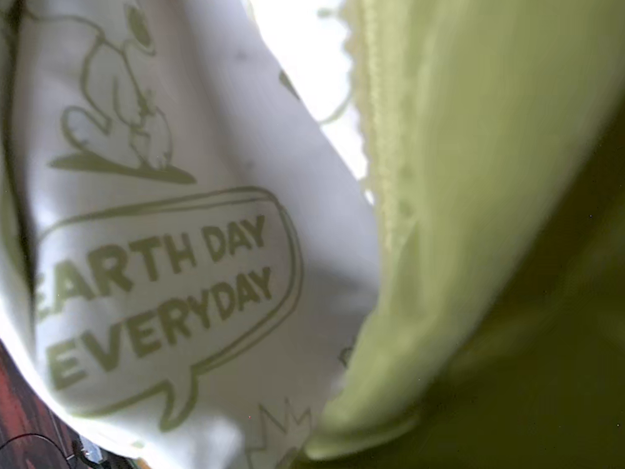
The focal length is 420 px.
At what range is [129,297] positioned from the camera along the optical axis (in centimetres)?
7.9

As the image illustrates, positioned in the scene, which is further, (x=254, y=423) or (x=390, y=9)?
(x=254, y=423)

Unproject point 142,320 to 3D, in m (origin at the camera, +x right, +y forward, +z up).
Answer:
(-0.034, 0.080, -0.016)

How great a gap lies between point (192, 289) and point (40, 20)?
58 mm

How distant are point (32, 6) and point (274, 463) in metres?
0.101

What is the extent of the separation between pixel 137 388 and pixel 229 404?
0.021m

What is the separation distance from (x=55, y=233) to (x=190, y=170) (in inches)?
1.32

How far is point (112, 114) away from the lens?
0.084 meters

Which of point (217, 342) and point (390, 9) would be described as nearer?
point (390, 9)

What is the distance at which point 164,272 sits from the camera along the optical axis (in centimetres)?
8.5

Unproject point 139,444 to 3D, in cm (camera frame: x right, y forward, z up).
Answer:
(-3.5, 7.8, -4.0)

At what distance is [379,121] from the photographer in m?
0.064

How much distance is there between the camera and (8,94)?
0.076 metres

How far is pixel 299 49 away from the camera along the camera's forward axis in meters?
0.076

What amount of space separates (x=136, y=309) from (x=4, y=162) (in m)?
0.035

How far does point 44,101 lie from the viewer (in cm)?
7.6

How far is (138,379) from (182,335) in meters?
0.012

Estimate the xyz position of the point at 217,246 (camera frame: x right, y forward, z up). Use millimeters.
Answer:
(-23, 98, -3)

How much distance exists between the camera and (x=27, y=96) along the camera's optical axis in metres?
0.076

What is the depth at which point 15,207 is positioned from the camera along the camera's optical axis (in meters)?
0.074

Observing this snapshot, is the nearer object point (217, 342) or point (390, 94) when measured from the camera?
point (390, 94)
